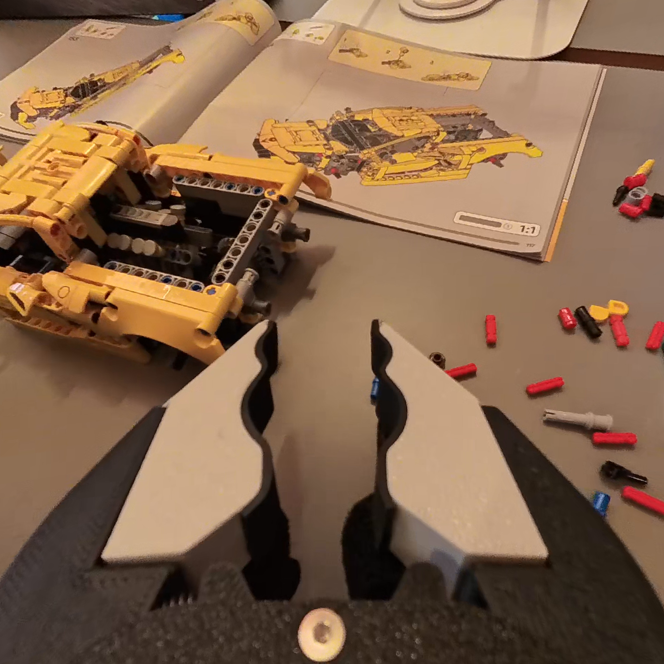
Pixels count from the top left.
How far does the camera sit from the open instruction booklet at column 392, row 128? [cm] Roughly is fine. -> That's 29 cm.
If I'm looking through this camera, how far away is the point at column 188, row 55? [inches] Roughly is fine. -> Maybe 13 in.
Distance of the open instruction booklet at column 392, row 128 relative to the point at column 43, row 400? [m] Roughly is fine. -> About 0.28 m apart.
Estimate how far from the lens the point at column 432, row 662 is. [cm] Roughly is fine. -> It's about 4 cm away.
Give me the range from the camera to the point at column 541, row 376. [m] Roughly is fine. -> 0.18 m from the camera.
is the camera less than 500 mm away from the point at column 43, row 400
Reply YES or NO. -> YES.
